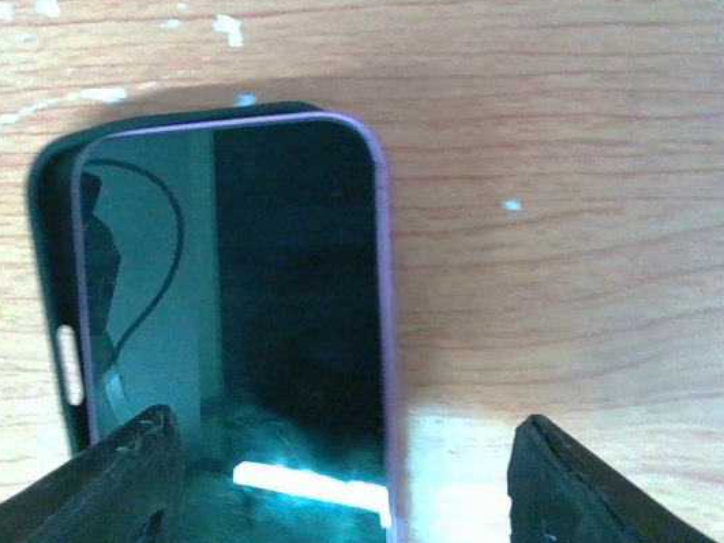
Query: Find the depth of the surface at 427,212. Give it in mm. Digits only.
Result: 120
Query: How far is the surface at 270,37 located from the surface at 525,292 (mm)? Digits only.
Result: 81
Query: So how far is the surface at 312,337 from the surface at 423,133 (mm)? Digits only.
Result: 51
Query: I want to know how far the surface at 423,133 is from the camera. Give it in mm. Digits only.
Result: 117
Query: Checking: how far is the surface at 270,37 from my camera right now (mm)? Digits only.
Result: 117
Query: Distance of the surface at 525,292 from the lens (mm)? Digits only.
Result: 120
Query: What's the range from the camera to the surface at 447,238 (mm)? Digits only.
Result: 120
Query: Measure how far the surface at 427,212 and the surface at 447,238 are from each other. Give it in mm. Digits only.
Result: 7
